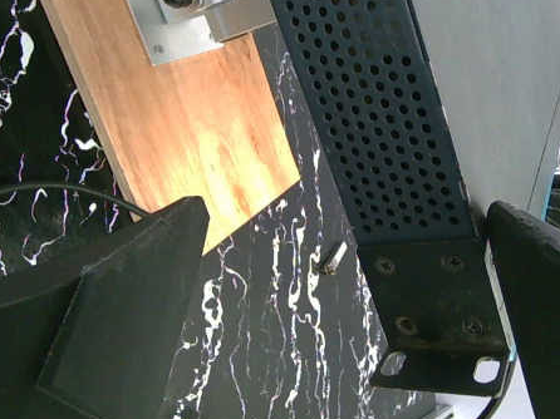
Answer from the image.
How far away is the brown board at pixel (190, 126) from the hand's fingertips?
0.334m

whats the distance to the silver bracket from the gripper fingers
0.334m

